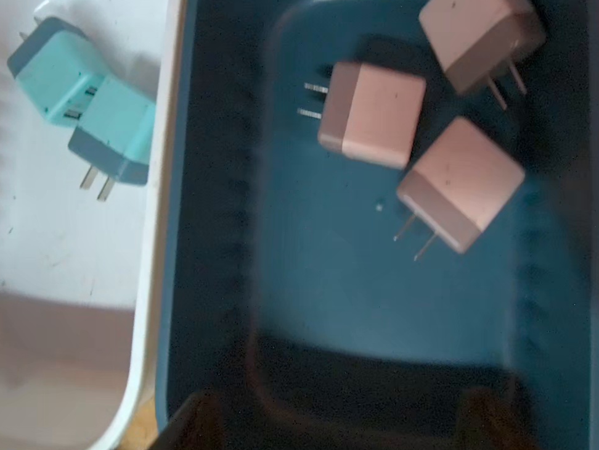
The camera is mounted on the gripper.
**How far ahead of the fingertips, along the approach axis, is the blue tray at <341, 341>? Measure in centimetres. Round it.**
That'd be 10 cm.

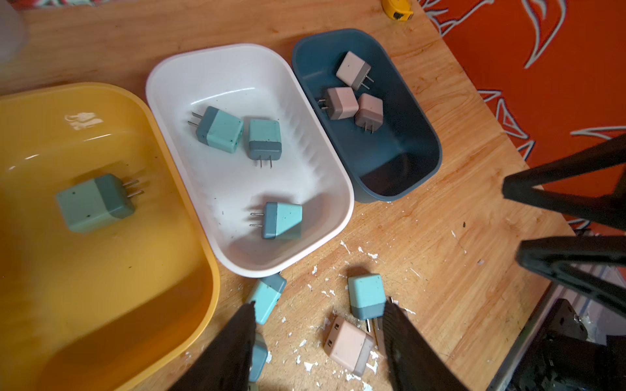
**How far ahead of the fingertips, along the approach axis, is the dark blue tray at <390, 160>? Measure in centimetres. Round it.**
That'd be 29 cm.

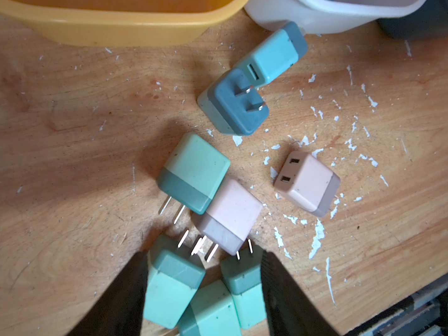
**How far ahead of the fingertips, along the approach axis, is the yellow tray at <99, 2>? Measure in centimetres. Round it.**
That'd be 12 cm.

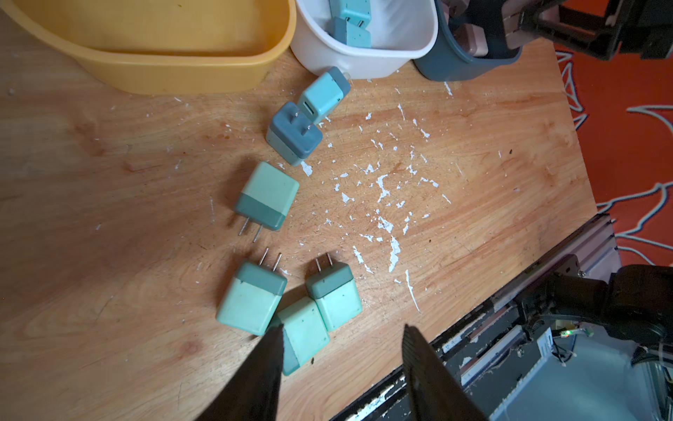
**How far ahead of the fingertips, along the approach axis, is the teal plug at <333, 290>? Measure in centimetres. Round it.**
That'd be 10 cm.

